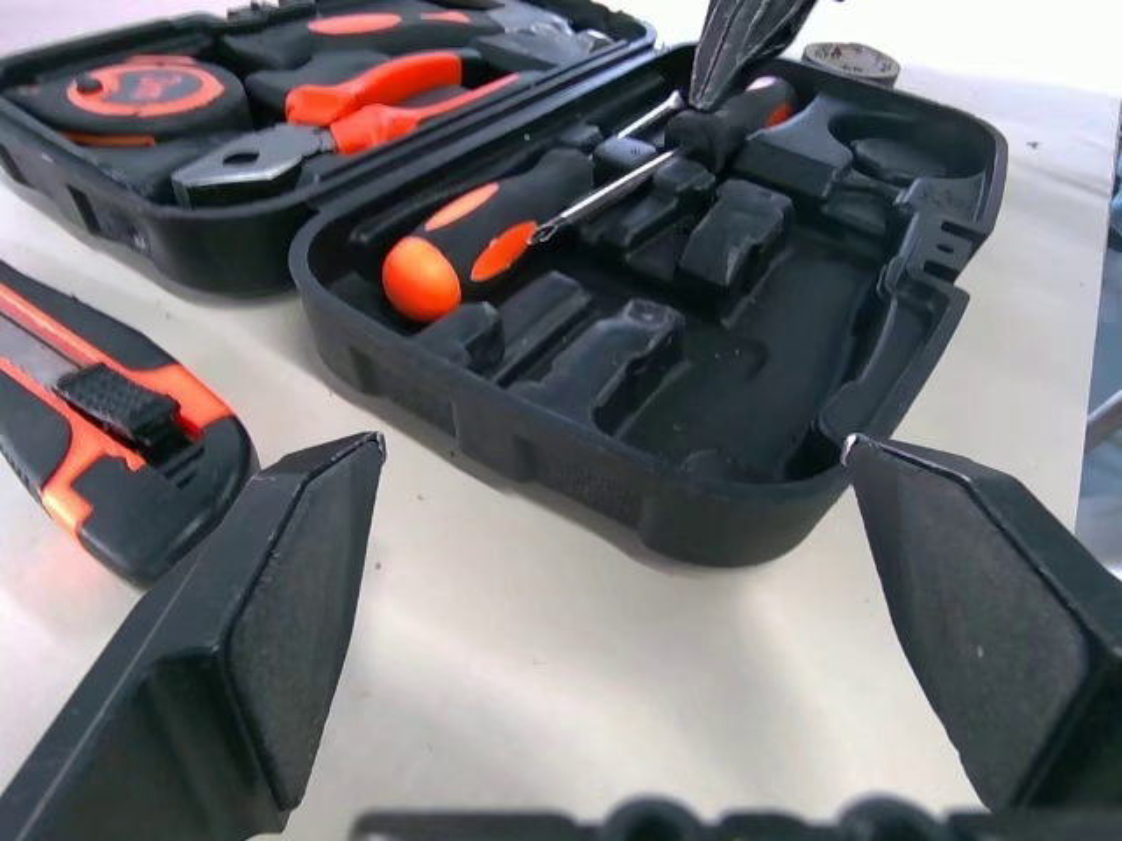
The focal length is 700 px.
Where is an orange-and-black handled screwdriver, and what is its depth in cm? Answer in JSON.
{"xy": [446, 263], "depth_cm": 16.9}
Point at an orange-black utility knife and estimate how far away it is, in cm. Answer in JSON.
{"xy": [127, 447], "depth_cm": 13.3}
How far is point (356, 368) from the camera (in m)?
0.15
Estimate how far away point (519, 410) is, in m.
0.13
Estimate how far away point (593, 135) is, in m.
0.23
